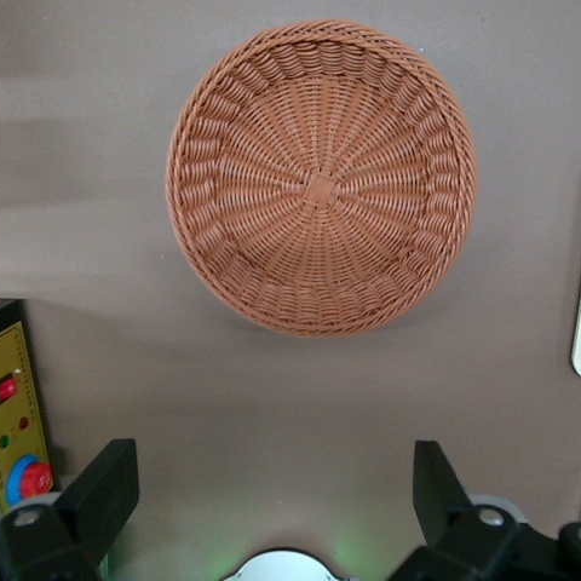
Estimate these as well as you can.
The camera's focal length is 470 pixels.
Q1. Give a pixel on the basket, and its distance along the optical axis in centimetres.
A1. column 322, row 194, 49cm

